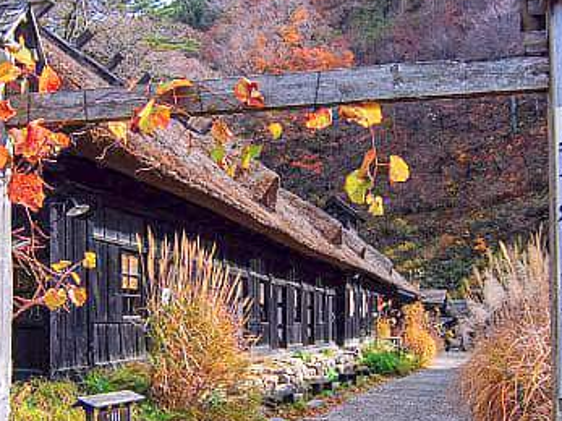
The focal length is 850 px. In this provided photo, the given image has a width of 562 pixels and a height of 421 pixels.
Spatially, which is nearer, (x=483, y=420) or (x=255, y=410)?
(x=483, y=420)

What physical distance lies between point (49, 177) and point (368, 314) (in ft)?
58.1

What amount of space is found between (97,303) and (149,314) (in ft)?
3.35

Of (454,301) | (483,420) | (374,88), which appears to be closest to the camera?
(374,88)

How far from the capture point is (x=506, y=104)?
136 ft

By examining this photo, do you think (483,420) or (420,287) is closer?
(483,420)

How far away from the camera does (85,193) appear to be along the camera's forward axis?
7956 millimetres

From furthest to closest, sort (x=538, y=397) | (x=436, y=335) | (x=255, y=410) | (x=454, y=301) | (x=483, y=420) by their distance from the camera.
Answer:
(x=454, y=301), (x=436, y=335), (x=255, y=410), (x=483, y=420), (x=538, y=397)

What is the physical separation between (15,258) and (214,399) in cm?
217

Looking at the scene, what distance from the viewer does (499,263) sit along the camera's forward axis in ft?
25.8

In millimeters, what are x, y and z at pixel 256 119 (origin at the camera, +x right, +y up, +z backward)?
(-991, 3678, -34142)

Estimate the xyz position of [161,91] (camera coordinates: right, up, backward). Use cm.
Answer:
(-58, 58, -410)

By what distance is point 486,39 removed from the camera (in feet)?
132

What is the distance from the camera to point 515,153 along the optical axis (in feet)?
128

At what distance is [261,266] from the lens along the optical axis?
44.8 feet

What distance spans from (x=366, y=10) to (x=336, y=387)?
40.9 m

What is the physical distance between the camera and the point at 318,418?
33.5 ft

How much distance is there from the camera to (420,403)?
11611mm

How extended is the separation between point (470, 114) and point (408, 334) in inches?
859

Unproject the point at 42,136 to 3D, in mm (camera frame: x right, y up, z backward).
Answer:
(-1215, 375, -4299)

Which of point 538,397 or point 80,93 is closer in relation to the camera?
point 80,93

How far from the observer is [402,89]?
394 centimetres

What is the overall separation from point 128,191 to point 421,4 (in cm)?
4429
